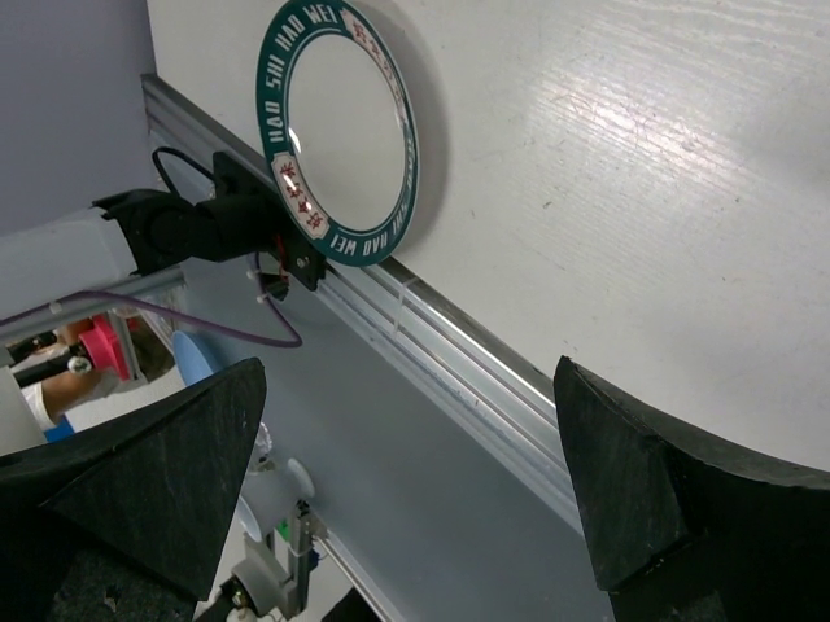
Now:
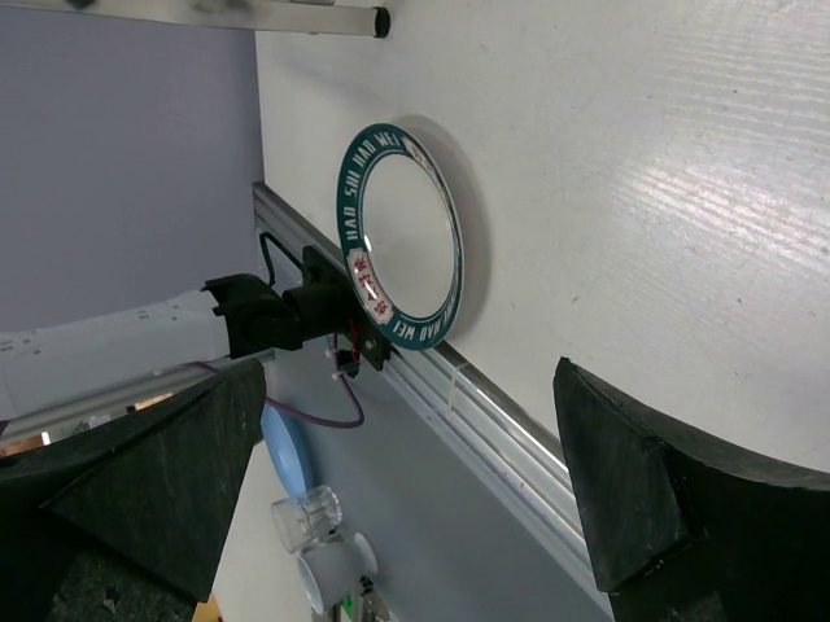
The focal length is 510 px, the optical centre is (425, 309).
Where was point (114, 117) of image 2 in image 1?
out of view
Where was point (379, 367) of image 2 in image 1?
[312, 287]
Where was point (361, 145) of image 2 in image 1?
[286, 22]
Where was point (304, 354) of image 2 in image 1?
[220, 276]
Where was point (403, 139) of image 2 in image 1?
[343, 12]
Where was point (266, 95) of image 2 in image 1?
out of view
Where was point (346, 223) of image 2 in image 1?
[269, 122]
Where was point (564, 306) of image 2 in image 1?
[534, 212]
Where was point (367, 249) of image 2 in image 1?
[296, 152]
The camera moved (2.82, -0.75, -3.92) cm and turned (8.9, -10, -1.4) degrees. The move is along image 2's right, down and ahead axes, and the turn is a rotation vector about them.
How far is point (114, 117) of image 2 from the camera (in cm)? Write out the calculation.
Same point in image 1: out of view, so can't triangulate
Estimated depth ≈ 63.2 cm
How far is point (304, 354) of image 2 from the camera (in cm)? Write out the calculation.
Same point in image 1: (220, 276)
Lens distortion: small
Without the rotation = (220, 276) rotated by (-8.9, 10, 1.4) degrees = (317, 352)
Parallax in x = 317 − 304 = 13 px
Pixels from centre = 317 − 425 = -108 px
Depth = (focal length × move right − pixels from centre × move ahead) / parallax = (510 × 2.82 − (-108) × (-3.92)) / 13 = (1438.2 − 423.36) / 13 = 1014.84 / 13 = 78.1 cm
